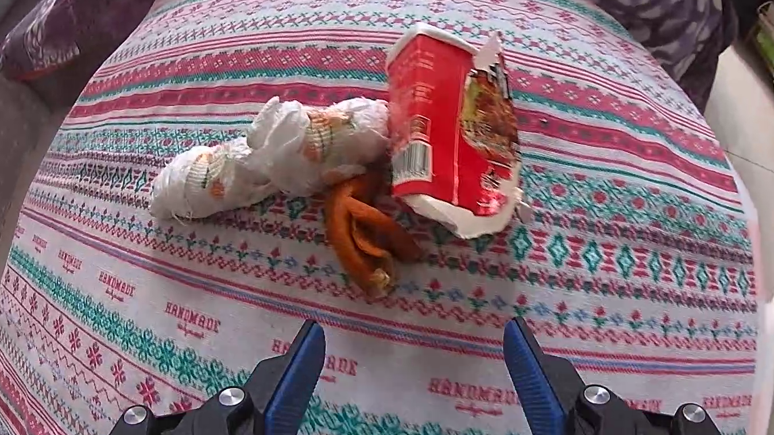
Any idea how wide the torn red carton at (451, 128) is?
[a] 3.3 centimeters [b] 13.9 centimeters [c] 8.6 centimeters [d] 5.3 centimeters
d
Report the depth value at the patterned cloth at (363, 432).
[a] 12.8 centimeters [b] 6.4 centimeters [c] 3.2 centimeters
a
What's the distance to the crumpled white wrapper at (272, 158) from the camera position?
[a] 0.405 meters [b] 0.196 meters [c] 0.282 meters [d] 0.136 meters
d
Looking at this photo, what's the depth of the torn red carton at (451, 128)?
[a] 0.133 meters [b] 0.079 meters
a
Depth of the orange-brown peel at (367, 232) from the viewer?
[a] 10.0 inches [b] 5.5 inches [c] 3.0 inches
b
